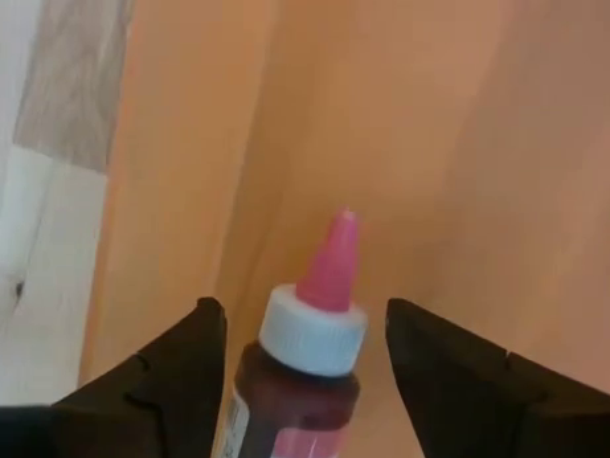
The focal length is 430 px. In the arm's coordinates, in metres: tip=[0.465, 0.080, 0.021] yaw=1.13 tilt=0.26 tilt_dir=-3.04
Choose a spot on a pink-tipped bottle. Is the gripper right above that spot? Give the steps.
Pink-tipped bottle: pixel (303, 358)
Where the gripper would land: (307, 314)
Error right in the image ~ -0.001 m
Error up in the image ~ -0.010 m
Image right, in the arm's axes = (cos(yaw), sin(yaw)) = (cos(1.13), sin(1.13)) = (0.427, 0.904)
Image up, in the arm's axes = (-sin(yaw), cos(yaw)) = (-0.904, 0.427)
Move = error right * image right + error up * image up = -0.001 * (0.427, 0.904) + (-0.010) * (-0.904, 0.427) = (0.009, -0.005) m
New position = tip + move = (0.465, 0.080) + (0.009, -0.005) = (0.474, 0.075) m
Length of the move = sqrt(0.009**2 + (-0.005)**2) = 0.010 m
Lined up (within 0.02 m)? 0.010 < 0.02, so yes
